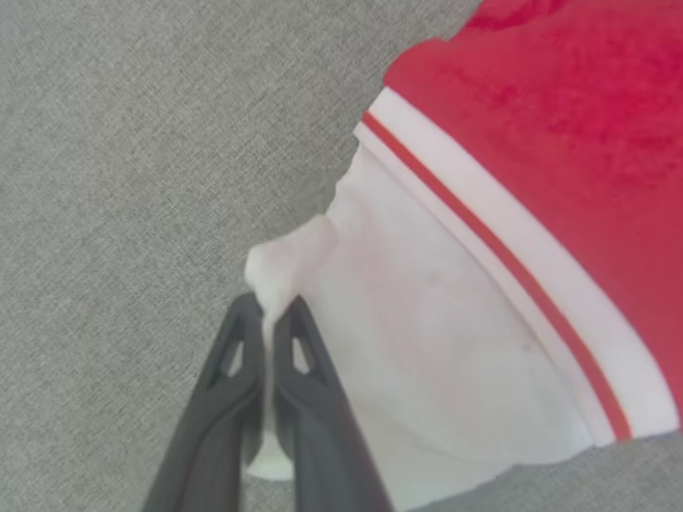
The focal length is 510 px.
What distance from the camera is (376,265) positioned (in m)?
0.148

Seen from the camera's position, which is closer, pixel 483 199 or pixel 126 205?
pixel 483 199

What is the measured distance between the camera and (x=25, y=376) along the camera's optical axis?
0.604 feet

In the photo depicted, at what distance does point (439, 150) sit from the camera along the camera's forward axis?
0.508 feet

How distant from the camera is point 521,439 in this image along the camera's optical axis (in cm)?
14.3

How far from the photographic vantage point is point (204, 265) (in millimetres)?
176

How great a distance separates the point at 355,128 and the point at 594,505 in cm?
13.8

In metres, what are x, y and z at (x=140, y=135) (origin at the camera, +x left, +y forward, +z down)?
(0.076, 0.187, -0.046)

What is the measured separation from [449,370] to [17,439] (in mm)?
165

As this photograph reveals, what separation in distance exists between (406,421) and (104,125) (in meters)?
0.155

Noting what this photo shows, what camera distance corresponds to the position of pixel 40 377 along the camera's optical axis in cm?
18.3

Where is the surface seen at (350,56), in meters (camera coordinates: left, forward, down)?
(-0.003, 0.176, -0.068)

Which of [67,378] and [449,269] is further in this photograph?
[67,378]

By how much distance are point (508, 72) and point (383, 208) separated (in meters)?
0.054

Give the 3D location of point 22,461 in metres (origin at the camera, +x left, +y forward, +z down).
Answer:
(0.123, 0.181, 0.080)

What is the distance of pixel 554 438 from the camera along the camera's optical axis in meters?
0.144

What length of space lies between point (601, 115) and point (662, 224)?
0.114ft

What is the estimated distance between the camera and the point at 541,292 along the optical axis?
147mm

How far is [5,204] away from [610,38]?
22.2cm

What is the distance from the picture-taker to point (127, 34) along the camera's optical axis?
19.6cm
